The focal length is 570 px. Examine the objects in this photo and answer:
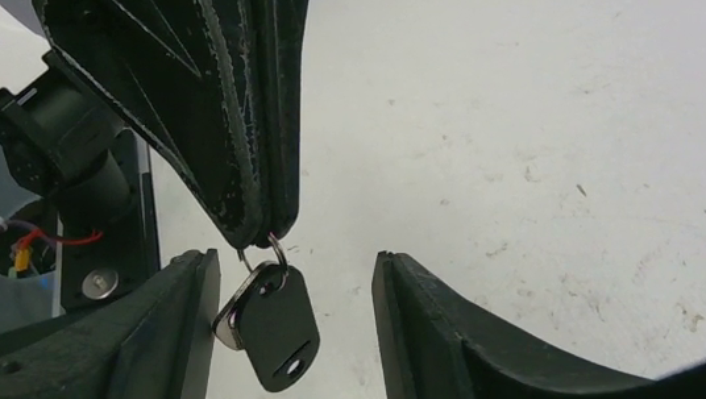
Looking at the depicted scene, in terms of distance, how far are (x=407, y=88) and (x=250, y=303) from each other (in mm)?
471

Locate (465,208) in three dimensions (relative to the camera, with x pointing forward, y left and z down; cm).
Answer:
(47.4, -9.1, 0.7)

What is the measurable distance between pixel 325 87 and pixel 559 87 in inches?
8.95

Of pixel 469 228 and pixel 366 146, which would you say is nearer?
pixel 469 228

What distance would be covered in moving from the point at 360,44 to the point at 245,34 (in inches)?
21.35

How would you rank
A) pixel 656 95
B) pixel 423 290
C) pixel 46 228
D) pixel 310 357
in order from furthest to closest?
pixel 656 95 → pixel 46 228 → pixel 310 357 → pixel 423 290

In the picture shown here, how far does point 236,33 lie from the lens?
114mm

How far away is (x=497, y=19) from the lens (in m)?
0.65

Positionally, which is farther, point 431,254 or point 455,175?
point 455,175

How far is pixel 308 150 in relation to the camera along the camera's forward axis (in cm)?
53.6

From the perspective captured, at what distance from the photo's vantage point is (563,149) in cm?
51.0

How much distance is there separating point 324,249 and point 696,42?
0.43 metres

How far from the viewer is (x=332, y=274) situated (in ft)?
1.45

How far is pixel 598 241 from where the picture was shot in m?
0.44

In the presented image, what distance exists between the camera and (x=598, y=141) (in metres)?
0.51

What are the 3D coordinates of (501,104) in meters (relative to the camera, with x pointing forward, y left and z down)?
(0.554, -0.139, -0.090)

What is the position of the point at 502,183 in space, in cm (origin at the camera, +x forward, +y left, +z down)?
(49.0, -12.4, -1.3)

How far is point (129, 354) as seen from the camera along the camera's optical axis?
79mm

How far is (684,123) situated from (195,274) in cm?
51.6

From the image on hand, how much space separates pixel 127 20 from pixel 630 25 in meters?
0.61

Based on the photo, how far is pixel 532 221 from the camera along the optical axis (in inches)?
18.16

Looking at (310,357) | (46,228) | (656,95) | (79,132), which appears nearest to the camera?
(310,357)

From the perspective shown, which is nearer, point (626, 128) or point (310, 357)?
point (310, 357)
